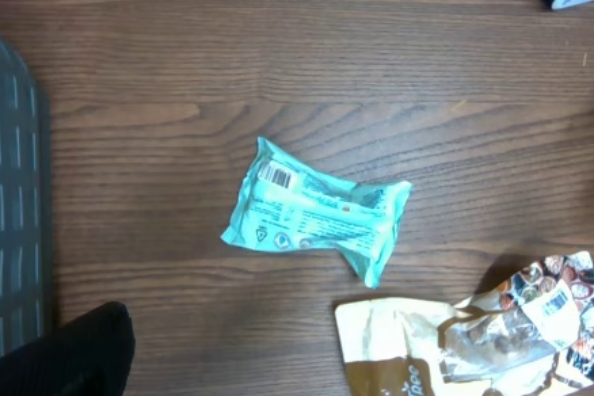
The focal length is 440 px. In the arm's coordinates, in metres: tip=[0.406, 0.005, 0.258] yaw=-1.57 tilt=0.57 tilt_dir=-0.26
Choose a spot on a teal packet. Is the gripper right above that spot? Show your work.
Teal packet: at (304, 209)
Going straight down, the gripper lands at: (306, 247)
Gap right in the image ≈ -0.002 m
Gap up in the image ≈ 0.029 m
Image right, in the arm's axes = (cos(yaw), sin(yaw)) = (cos(-1.57), sin(-1.57)) = (0.001, -1.000)
Image up, in the arm's axes = (-sin(yaw), cos(yaw)) = (1.000, 0.001)
Move = gap right · image right + gap up · image up = -0.002 · (0.001, -1.000) + 0.029 · (1.000, 0.001) = (0.029, 0.002) m
New position = tip + move = (0.406, 0.005) + (0.029, 0.002) = (0.435, 0.007) m
Length of the move = √(0.029² + 0.002²) = 0.029 m
Lined up (within 0.02 m)? 0.029 ≥ 0.02, so no
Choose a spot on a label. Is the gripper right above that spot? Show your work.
Label: at (551, 311)
Going straight down, the gripper lands at: (306, 247)
Gap right in the image ≈ 0.202 m
Gap up in the image ≈ -0.053 m
Image right, in the arm's axes = (cos(yaw), sin(yaw)) = (cos(-1.57), sin(-1.57)) = (0.001, -1.000)
Image up, in the arm's axes = (-sin(yaw), cos(yaw)) = (1.000, 0.001)
Move = gap right · image right + gap up · image up = 0.202 · (0.001, -1.000) + (-0.053) · (1.000, 0.001) = (-0.053, -0.202) m
New position = tip + move = (0.406, 0.005) + (-0.053, -0.202) = (0.353, -0.197) m
Length of the move = √((-0.053)² + (-0.202)²) = 0.209 m
Lined up (within 0.02 m)? 0.209 ≥ 0.02, so no
